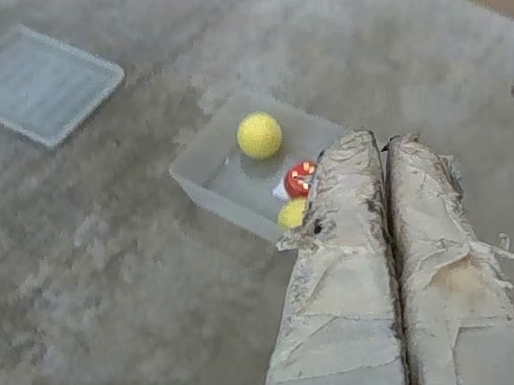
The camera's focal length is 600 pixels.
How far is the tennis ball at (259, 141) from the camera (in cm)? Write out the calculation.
Real span ≈ 6.8 cm
Edge pixels: (259, 112), (259, 158)
Span in the image = 158 − 112 = 46 px
Distance = focal length × real span / span in the image = 600 × 6.8 / 46 = 88.7 cm
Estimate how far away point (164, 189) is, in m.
0.89
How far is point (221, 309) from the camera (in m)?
0.77
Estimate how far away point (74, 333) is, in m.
0.77
